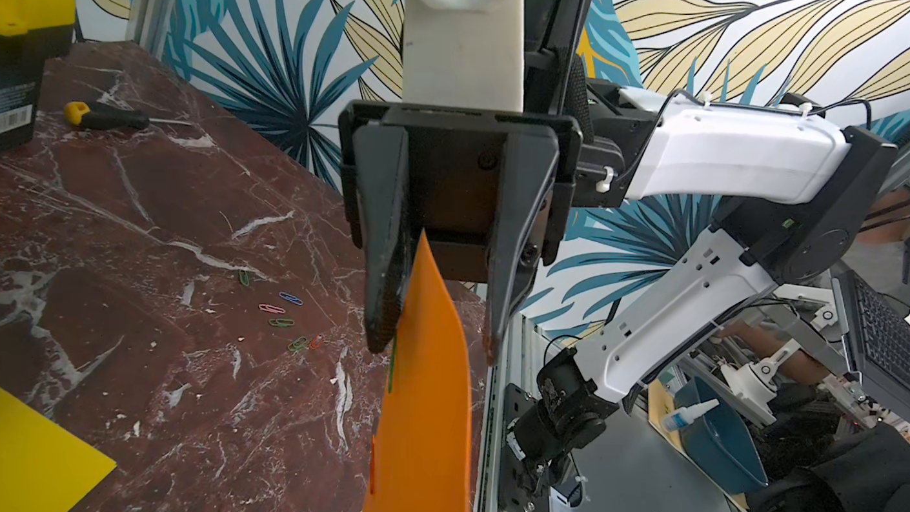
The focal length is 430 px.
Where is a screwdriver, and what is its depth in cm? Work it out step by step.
Location: (95, 116)
Endpoints: (65, 113), (190, 122)
Size in the image = √((190 − 65)² + (122 − 113)²) = 125 px
True size ≈ 15.5 cm
Distance from the camera = focal length × true size ÷ size in the image = 430 × 15.5 ÷ 125 = 53.3 cm
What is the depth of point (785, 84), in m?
0.610
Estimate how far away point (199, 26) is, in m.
0.686
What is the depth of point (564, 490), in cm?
57.9
